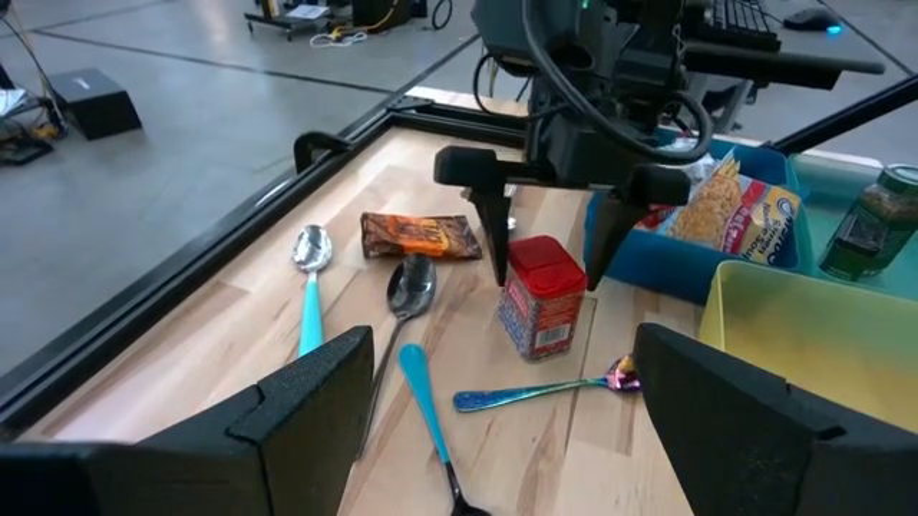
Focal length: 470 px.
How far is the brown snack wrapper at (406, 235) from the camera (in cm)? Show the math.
Actual size: about 12.2 cm
Edges: (361, 234), (474, 238)
Size in the image = sqrt((474 - 361)^2 + (238 - 234)^2) = 113 px
Depth = focal length * actual size / size in the image = 470 * 12.2 / 113 = 50.7 cm
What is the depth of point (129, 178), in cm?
234.6
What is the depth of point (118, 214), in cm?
211.4
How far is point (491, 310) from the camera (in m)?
0.430
